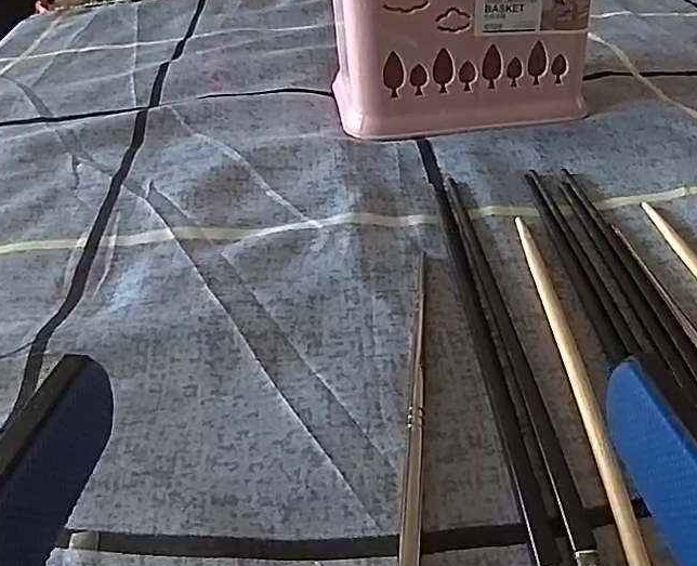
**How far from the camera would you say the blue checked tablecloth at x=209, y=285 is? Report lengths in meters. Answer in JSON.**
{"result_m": 0.265}

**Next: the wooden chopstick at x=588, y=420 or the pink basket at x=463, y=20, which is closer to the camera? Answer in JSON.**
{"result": "wooden chopstick"}

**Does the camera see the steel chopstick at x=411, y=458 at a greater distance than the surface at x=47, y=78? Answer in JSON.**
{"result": false}

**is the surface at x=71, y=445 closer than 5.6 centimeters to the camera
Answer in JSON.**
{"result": false}

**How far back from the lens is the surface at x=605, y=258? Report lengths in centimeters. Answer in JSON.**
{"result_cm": 26.2}

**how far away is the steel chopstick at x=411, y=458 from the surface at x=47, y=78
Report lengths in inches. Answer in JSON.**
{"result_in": 17.1}

